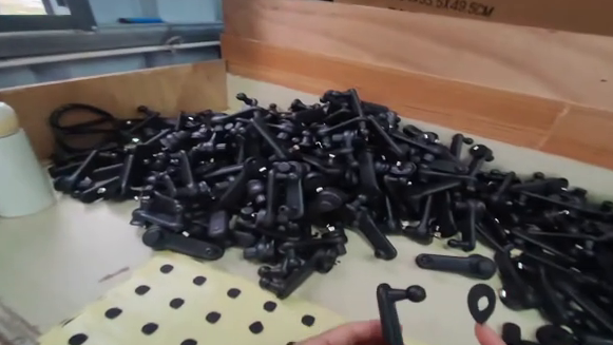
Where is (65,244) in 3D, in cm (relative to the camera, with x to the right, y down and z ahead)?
(-29.1, 11.3, 46.5)

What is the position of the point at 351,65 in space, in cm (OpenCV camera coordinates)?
(8.8, -27.3, 60.0)

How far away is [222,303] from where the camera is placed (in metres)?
0.369

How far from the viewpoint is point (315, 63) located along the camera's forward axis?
2.105 feet

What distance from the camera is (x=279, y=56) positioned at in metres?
0.681

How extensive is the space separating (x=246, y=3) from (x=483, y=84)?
0.526 metres

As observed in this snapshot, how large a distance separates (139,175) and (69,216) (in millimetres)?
105

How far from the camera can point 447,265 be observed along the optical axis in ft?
1.319

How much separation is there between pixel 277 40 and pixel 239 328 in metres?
0.644

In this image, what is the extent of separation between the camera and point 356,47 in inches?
22.52

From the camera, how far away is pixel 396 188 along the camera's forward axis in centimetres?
46.3

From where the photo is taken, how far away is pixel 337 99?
50.6 cm

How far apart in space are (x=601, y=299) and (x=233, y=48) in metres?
0.852

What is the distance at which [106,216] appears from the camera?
500 millimetres

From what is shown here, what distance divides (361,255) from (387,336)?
0.181m

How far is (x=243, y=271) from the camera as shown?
1.338 ft

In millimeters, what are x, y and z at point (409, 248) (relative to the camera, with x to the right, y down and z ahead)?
(144, 135, 453)
